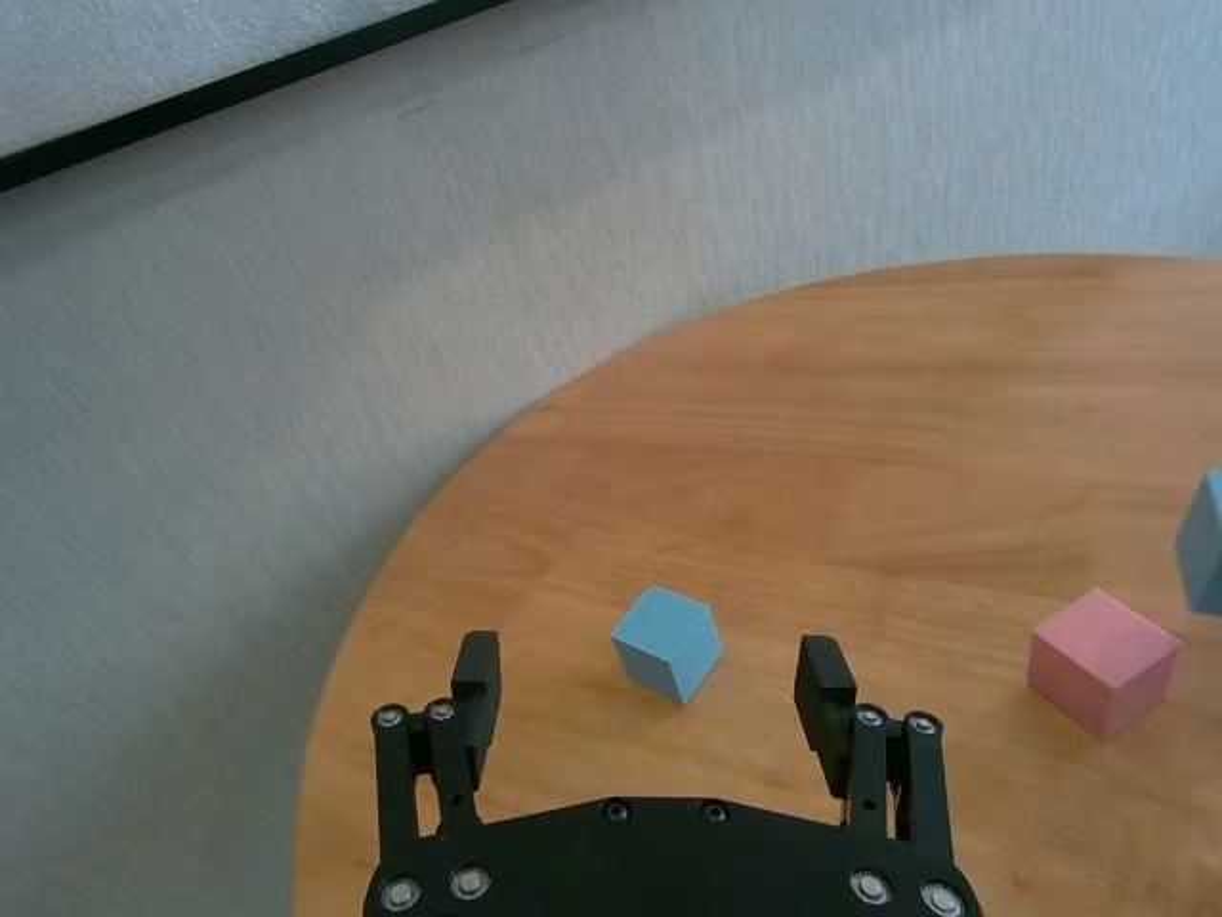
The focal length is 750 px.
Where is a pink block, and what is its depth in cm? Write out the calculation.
Pixel: (1100, 663)
Endpoints: (1066, 713), (1133, 613)
Size in pixels = sqrt((1133 - 1066)**2 + (713 - 613)**2) = 120 px
Physical size ~ 4.0 cm
Depth = focal length * physical size / size in pixels = 750 * 4.0 / 120 = 25.0 cm
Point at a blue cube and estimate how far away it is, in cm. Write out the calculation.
Pixel: (669, 644)
Endpoints: (622, 619), (713, 664)
Size in pixels = sqrt((713 - 622)**2 + (664 - 619)**2) = 102 px
Physical size ~ 4.2 cm
Depth = focal length * physical size / size in pixels = 750 * 4.2 / 102 = 30.9 cm
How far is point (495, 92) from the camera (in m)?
0.44
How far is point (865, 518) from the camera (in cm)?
35.9
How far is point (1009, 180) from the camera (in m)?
0.74
